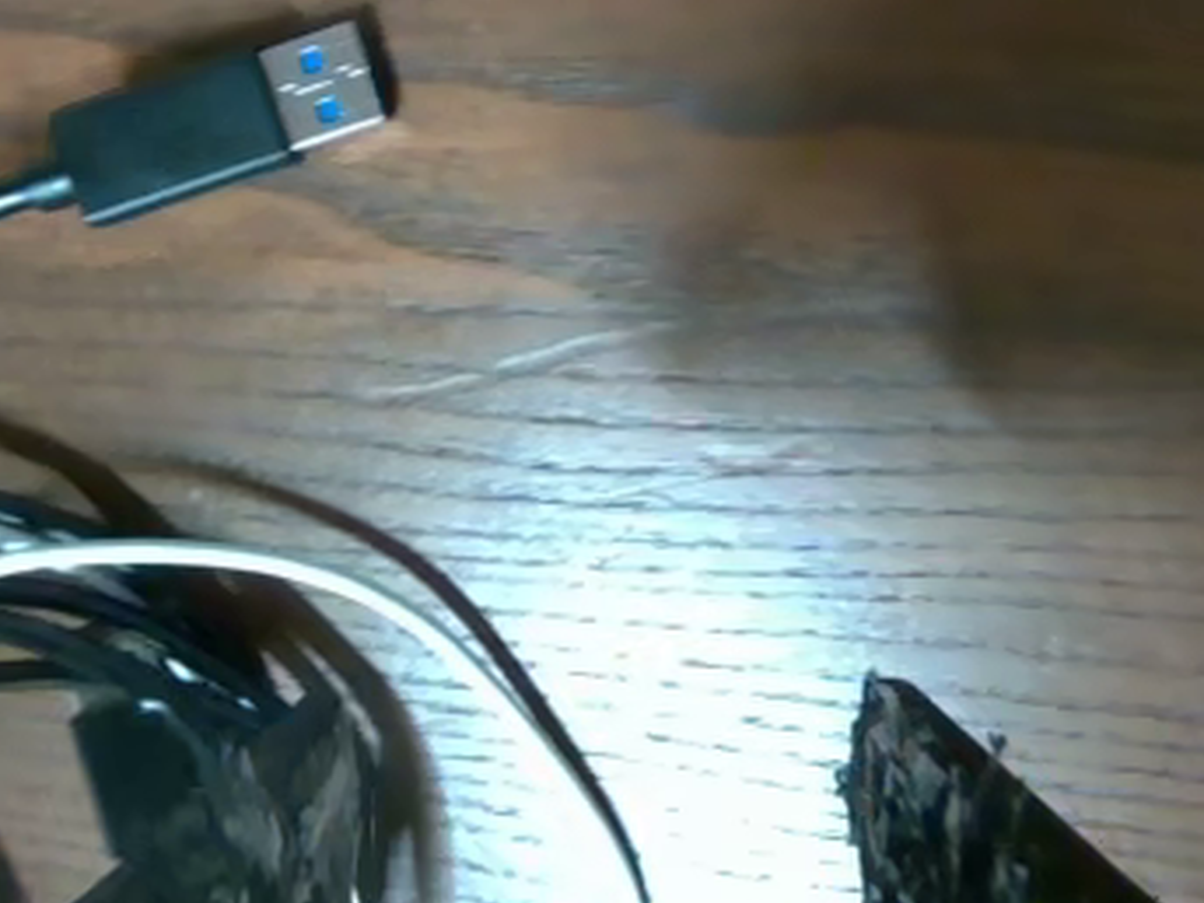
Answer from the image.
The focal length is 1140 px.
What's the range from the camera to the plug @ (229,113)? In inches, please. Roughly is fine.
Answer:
approximately 5 in
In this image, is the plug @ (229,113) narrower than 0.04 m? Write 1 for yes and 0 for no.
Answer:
1
